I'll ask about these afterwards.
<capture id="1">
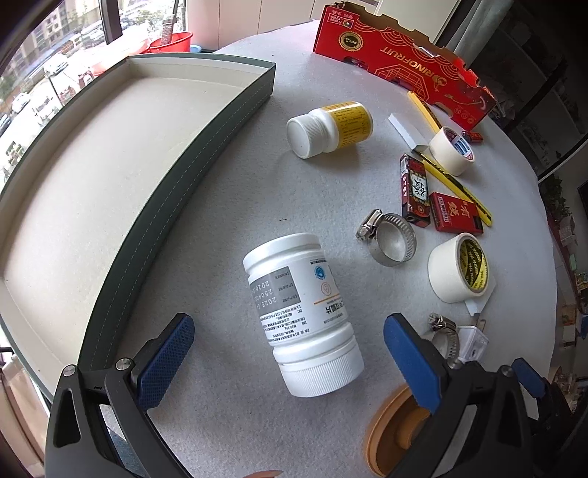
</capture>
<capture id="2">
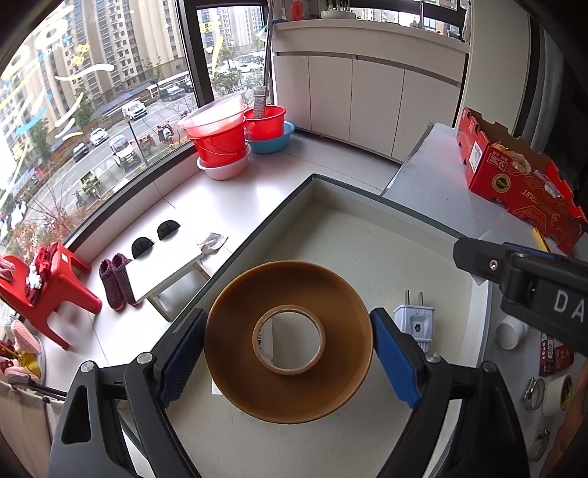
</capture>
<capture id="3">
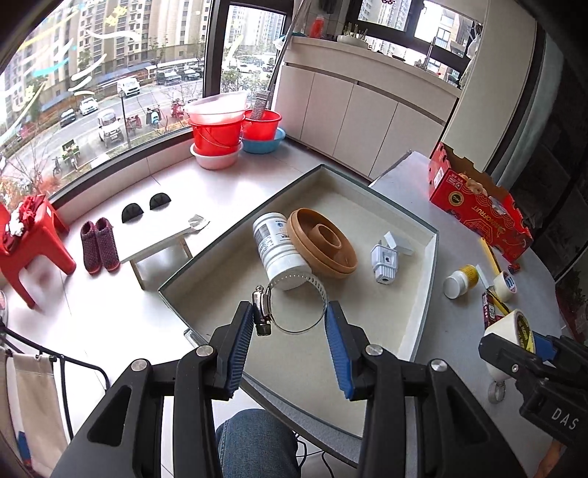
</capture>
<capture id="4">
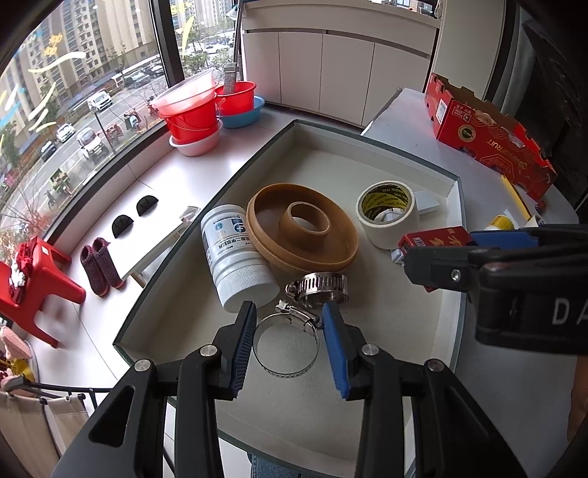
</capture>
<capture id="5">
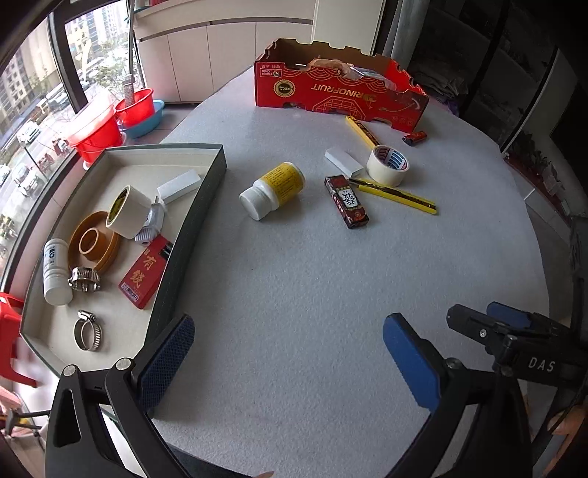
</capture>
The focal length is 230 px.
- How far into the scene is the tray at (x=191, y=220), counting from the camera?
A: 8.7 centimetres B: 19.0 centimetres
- B
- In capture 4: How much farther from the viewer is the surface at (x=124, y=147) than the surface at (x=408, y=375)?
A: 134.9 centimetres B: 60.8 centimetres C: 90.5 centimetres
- C
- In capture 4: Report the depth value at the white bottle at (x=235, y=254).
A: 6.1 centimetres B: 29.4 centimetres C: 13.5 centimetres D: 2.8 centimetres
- C
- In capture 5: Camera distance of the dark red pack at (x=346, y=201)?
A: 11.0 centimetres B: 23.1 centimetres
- B
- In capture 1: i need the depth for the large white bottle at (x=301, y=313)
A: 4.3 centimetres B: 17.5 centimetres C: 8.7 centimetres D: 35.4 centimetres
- C
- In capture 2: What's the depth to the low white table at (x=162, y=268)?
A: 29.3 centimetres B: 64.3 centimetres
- B
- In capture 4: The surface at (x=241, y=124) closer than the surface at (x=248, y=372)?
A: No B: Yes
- A
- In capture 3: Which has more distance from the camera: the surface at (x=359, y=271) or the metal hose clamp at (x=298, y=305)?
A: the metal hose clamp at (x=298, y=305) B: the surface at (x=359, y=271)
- B
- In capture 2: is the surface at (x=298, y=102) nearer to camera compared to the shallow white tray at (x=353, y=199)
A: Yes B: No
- B
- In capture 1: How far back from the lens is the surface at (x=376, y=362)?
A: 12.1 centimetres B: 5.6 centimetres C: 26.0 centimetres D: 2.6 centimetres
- A
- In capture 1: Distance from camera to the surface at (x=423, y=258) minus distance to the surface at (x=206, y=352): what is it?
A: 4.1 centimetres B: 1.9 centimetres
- A
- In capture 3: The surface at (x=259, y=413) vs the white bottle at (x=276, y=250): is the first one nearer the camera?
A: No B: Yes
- A
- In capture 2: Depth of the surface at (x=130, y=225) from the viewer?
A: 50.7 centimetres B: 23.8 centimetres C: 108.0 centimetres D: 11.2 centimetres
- C
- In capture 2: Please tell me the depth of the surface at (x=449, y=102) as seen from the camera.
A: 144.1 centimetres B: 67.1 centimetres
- B
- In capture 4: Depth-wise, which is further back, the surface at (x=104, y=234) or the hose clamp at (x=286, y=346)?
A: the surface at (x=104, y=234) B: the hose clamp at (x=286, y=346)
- A
